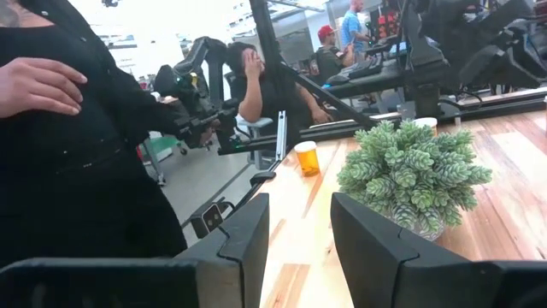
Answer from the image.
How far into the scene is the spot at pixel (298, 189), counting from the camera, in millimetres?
Depth: 559 millimetres.
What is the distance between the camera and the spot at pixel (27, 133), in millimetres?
Roughly 421 millimetres from the viewpoint.
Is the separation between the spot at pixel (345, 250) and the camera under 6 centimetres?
no
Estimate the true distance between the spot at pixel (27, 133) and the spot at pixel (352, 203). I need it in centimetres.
Close to 52 centimetres.
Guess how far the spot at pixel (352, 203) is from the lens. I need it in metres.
0.09 metres, roughly.
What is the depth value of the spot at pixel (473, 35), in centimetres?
Close to 45 centimetres.
